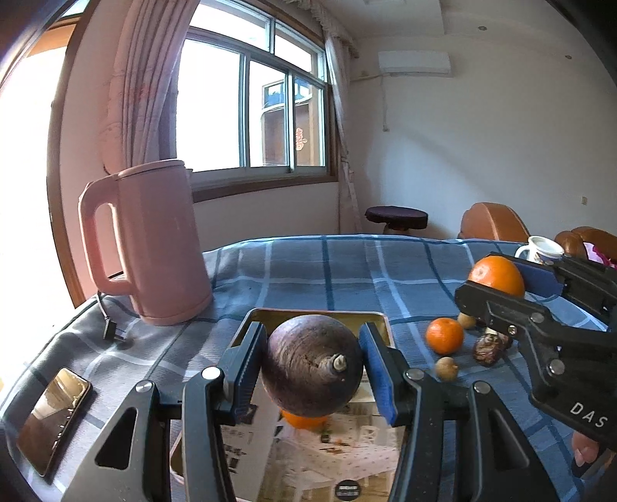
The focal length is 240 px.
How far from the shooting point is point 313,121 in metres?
2.07

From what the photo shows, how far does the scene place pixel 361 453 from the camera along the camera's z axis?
137 mm

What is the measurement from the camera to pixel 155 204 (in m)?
0.25

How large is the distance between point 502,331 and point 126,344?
38.4cm

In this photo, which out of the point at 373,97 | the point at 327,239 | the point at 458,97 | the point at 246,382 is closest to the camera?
the point at 246,382

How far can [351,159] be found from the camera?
99.64 inches

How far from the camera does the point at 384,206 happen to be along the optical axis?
8.401 feet

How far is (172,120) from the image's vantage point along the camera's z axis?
0.81 meters

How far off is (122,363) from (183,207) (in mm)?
227

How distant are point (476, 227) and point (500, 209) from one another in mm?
285

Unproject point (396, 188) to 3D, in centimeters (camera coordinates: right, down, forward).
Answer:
(95.8, -86.7, 242.1)

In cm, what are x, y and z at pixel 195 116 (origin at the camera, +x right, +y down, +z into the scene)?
(-63.3, -82.3, 100.3)

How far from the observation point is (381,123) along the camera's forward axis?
86.78 inches

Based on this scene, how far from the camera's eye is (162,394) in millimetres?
65

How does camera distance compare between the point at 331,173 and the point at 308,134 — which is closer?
the point at 308,134

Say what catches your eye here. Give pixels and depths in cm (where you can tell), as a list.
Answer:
- mandarin (444, 335): 22.4 cm
- blue checked tablecloth (320, 270): 40.8 cm
- dark wrinkled fruit (488, 348): 19.6 cm
- phone (53, 417)
- dark purple round fruit (312, 365): 8.8 cm
- open gold tin tray (380, 323)

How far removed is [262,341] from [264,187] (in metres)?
1.53

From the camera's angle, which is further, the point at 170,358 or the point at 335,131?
the point at 335,131
